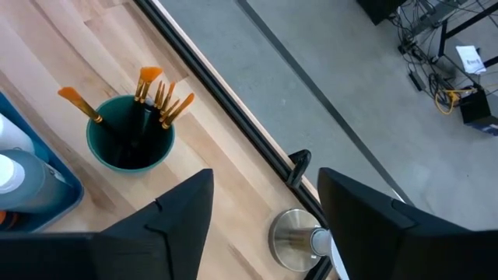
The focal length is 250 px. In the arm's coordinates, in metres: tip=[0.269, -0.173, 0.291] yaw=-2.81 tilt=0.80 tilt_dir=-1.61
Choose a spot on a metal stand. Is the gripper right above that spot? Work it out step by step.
Metal stand: pixel (297, 239)
Where the gripper would land: (183, 220)
Offset right in the image ~ 0.174 m
Offset up in the image ~ -0.025 m
Image right, in the arm's axes = (cos(yaw), sin(yaw)) = (cos(-2.81), sin(-2.81)) = (-0.946, -0.326)
Image up, in the arm's axes = (-sin(yaw), cos(yaw)) = (0.326, -0.946)
Move = offset right * image right + offset up * image up = 0.174 * (-0.946, -0.326) + (-0.025) * (0.326, -0.946) = (-0.173, -0.033) m
Goal = tip + move = (0.269, -0.173) + (-0.173, -0.033) = (0.096, -0.206) m
Length of the move = sqrt((-0.173)**2 + (-0.033)**2) = 0.176 m
Lined up (within 0.02 m)? 0.176 >= 0.02, so no
